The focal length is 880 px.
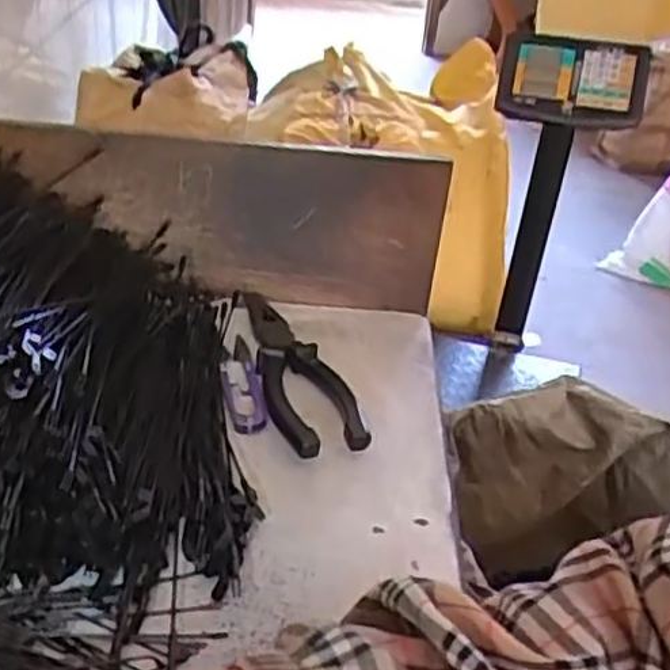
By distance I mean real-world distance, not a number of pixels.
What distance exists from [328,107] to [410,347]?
3.534 ft

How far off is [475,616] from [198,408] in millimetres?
241

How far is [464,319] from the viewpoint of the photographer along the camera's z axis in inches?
86.50

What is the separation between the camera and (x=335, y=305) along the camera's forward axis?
634mm

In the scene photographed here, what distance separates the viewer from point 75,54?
222.7 centimetres

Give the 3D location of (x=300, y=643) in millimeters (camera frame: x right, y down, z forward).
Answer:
(-11, 98, 274)

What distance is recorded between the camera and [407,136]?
1.564 m

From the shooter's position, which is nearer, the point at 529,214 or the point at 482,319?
the point at 529,214

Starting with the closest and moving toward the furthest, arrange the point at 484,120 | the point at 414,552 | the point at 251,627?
1. the point at 251,627
2. the point at 414,552
3. the point at 484,120

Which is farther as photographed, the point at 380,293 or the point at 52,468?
the point at 380,293

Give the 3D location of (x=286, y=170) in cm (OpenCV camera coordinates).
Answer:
(-3.3, -11.0, 59.3)

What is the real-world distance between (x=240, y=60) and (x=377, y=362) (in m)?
1.229

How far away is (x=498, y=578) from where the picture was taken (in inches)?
38.81

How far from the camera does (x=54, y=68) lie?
2.262 m

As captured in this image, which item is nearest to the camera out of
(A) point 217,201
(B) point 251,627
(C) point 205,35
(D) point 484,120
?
(B) point 251,627

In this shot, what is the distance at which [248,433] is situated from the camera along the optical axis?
0.495 m

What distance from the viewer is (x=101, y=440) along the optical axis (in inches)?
16.74

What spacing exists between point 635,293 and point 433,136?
78.1cm

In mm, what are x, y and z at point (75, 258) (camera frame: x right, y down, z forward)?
(-161, -48, 540)

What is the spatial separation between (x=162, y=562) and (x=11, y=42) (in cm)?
215.6

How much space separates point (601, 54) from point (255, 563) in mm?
1413

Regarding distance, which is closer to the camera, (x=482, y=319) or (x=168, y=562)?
(x=168, y=562)

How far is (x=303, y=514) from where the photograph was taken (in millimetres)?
445
